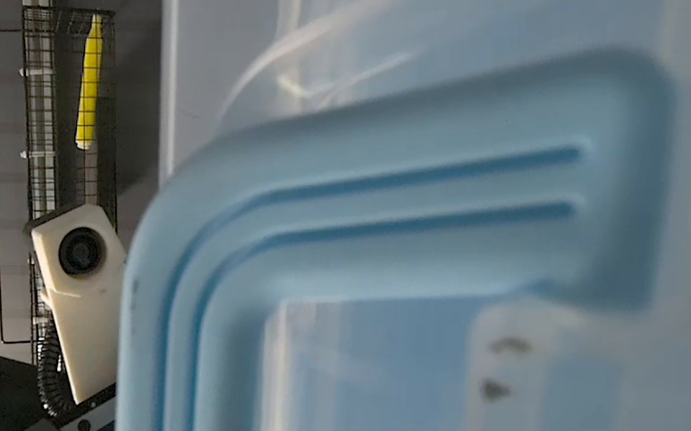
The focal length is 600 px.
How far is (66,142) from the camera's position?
2.210 feet

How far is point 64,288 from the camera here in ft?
0.781

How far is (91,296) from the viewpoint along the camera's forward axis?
0.244 meters

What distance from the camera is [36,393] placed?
293mm

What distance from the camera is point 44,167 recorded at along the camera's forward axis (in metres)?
0.665

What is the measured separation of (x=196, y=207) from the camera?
6.8cm

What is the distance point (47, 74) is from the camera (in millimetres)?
651
